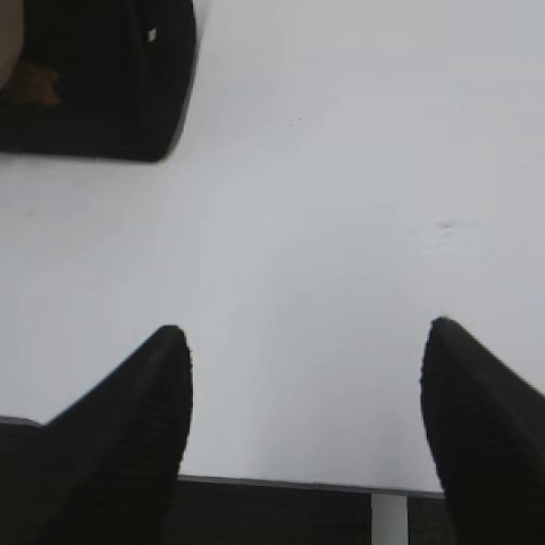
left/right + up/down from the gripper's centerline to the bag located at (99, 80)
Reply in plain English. Depth aside, aligning with the bag located at (99, 80) needs a move of 14.2 cm to the left and 2.0 cm up.
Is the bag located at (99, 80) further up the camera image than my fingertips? Yes.
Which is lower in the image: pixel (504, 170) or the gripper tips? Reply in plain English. The gripper tips are lower in the image.
